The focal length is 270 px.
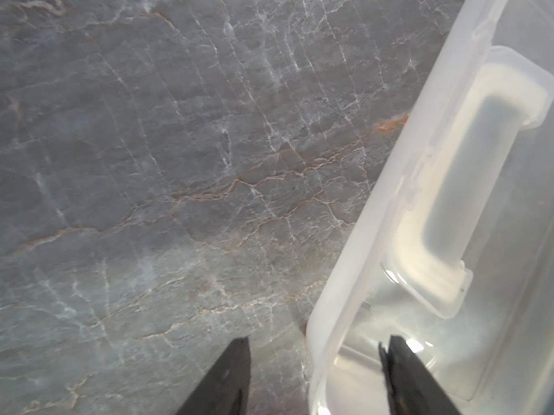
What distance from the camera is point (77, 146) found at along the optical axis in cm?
13.3

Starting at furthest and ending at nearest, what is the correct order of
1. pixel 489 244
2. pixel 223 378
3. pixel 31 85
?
1. pixel 489 244
2. pixel 31 85
3. pixel 223 378

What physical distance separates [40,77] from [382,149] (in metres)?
0.163

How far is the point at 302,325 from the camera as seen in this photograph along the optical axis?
15.2cm

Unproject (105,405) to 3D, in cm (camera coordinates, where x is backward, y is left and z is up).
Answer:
(-14.3, 7.9, -8.7)

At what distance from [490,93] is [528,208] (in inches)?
3.04

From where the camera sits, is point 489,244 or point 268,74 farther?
point 489,244

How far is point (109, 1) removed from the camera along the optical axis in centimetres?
12.9

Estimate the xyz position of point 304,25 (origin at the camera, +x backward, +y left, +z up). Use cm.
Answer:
(-13.9, -1.5, 8.9)

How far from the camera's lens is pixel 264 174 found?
143 mm

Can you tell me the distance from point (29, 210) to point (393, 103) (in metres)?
0.182

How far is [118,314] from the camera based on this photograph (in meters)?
0.141

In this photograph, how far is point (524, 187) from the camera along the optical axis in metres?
0.163

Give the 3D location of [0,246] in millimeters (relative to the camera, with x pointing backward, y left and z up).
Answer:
(-133, 115, -15)

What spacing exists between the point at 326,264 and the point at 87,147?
0.125 meters

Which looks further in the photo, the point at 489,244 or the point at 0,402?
the point at 489,244

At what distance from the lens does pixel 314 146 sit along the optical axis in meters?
0.145

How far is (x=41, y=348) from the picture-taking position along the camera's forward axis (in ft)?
0.453

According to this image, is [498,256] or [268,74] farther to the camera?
[498,256]

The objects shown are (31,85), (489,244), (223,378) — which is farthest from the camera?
(489,244)

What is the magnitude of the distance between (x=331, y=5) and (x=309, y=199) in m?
0.097

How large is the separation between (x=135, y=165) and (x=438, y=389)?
0.140 meters

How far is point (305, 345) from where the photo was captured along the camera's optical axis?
153mm
